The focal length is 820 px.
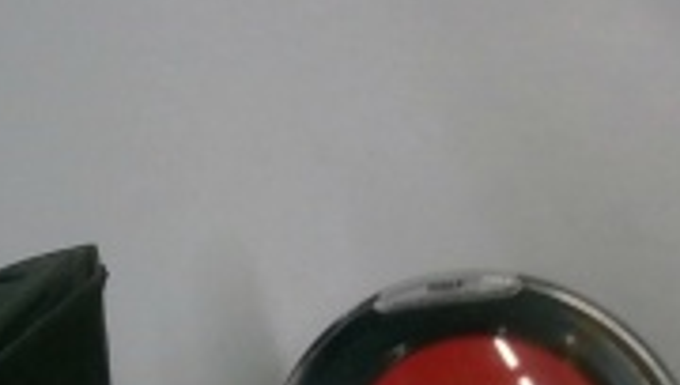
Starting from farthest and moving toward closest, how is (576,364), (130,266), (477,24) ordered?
(477,24), (130,266), (576,364)

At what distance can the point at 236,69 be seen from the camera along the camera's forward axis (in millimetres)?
175

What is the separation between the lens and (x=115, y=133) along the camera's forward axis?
0.167m

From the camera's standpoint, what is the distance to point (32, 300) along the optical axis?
0.069 m

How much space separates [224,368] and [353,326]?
0.90 inches

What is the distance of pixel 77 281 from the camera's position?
0.247ft

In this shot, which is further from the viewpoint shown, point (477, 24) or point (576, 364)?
point (477, 24)

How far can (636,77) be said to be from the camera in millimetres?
164

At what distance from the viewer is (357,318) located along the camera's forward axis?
12.8 centimetres

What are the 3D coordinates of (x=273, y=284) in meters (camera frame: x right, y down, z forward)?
(-0.011, 0.016, 0.142)

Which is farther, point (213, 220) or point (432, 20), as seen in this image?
point (432, 20)

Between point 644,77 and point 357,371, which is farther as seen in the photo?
point 644,77

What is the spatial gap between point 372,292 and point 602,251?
40mm

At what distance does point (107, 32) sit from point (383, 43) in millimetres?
61

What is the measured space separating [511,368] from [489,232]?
0.101 feet

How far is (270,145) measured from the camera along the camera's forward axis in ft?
0.529

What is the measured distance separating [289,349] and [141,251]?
1.35 inches

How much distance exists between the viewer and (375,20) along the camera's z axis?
0.591ft

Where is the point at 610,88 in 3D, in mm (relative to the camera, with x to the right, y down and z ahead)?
(54, -21, 162)

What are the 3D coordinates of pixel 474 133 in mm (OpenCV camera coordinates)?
(26, -11, 159)

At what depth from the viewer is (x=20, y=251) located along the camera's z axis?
15.1 cm

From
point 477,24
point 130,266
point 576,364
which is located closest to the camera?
point 576,364
